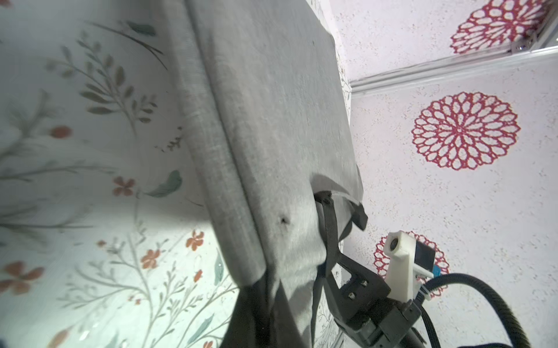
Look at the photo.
**Question:** what depth is pixel (168, 233) at
(A) 135 millimeters (B) 72 millimeters (C) 255 millimeters
**Answer:** A

**Question:** Tell me the distance from the viewpoint to pixel (135, 168).
(A) 119 millimeters (B) 54 millimeters
**Answer:** A

**Question:** For my depth test, please say which of pixel (167, 147) and pixel (399, 66) is the farther object.
(A) pixel (399, 66) (B) pixel (167, 147)
**Answer:** A

**Question:** I'm wondering how far pixel (396, 102) is from pixel (97, 39).
(A) 741 millimeters (B) 235 millimeters (C) 417 millimeters
**Answer:** A

